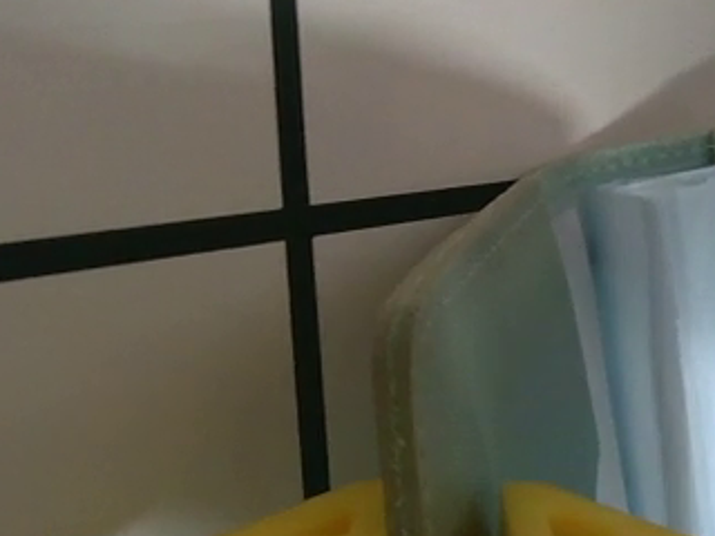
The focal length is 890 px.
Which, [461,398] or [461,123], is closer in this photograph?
[461,398]

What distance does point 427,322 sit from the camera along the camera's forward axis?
0.087 metres

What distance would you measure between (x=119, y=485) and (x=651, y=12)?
111 mm

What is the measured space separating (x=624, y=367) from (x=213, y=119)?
0.077 m

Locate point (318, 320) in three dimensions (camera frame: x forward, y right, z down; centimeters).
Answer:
(11.5, -0.5, 0.7)

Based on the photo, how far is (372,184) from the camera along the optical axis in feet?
0.384

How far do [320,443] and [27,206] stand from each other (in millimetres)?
47

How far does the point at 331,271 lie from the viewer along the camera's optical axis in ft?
0.378

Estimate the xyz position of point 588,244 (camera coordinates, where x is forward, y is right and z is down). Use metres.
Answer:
(0.136, 0.036, -0.004)

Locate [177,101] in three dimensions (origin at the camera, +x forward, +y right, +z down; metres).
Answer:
(0.101, -0.020, -0.019)

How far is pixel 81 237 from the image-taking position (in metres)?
0.097

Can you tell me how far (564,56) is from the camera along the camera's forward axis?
0.442 ft

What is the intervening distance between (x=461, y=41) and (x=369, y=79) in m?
0.017

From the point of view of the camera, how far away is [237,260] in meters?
0.108

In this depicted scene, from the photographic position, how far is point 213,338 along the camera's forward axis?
107 millimetres

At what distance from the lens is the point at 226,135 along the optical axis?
10.5 centimetres

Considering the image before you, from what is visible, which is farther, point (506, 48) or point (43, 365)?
point (506, 48)

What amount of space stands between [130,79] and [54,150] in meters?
0.011

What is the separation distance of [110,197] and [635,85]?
0.091 meters

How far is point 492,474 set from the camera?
9.8 cm

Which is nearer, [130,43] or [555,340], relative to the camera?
[130,43]
